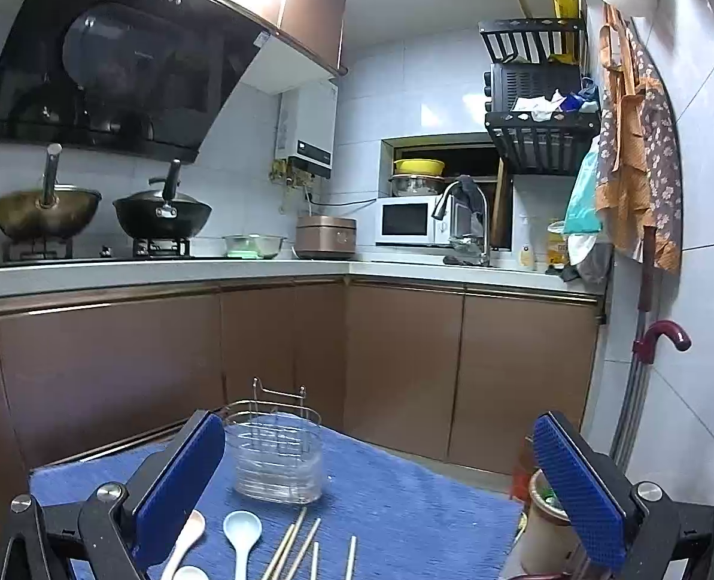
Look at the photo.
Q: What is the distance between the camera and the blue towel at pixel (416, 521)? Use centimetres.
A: 44.3 cm
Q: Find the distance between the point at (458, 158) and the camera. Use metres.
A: 1.865 m
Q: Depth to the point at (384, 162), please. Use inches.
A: 77.0 in
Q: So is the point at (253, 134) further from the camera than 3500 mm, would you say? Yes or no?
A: No
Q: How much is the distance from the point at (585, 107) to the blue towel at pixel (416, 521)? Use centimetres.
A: 117.7 cm
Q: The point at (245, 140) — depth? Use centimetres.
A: 159.1 cm
